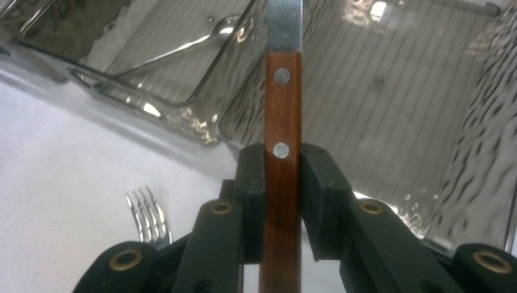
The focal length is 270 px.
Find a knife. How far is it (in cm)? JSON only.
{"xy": [282, 122], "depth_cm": 8.5}
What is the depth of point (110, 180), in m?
0.231
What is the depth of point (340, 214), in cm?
7.1
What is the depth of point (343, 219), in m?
0.071
